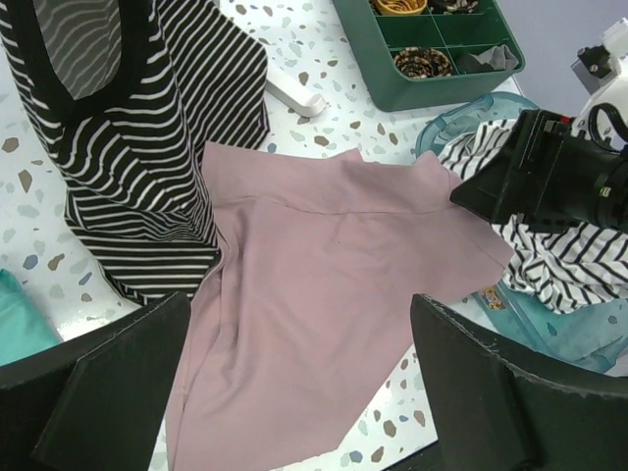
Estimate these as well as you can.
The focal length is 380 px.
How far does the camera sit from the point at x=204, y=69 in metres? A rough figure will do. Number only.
0.43
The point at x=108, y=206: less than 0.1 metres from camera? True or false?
false
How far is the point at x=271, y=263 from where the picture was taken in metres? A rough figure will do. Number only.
0.45
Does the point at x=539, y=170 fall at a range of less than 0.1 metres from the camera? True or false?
false
